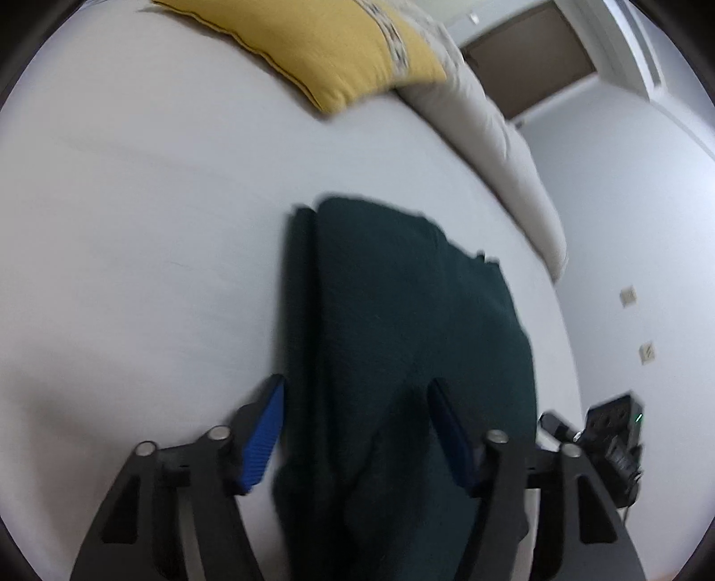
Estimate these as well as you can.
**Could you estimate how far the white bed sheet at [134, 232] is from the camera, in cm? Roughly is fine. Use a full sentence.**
From the lens, the white bed sheet at [134, 232] is about 8 centimetres away.

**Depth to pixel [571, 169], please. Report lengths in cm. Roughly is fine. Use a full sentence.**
The depth of pixel [571, 169] is 130 centimetres.

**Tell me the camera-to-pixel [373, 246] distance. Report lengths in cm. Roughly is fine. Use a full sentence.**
Along the camera's viewing axis, pixel [373, 246] is 13 centimetres out.

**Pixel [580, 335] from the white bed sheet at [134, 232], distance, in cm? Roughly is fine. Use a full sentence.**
The distance separating pixel [580, 335] and the white bed sheet at [134, 232] is roughly 167 centimetres.

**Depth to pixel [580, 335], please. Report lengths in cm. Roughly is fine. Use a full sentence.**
Along the camera's viewing axis, pixel [580, 335] is 110 centimetres out.

